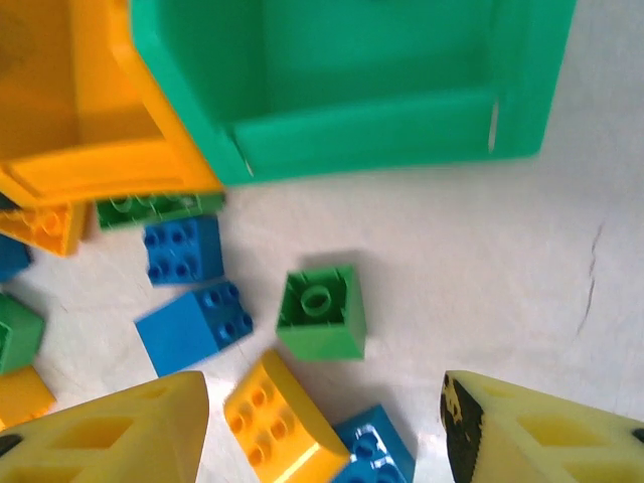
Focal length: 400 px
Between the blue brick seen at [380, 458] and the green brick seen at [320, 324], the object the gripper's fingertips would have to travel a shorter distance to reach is the green brick.
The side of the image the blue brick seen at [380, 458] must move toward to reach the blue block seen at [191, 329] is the left.
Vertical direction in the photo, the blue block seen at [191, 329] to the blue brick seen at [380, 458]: down.
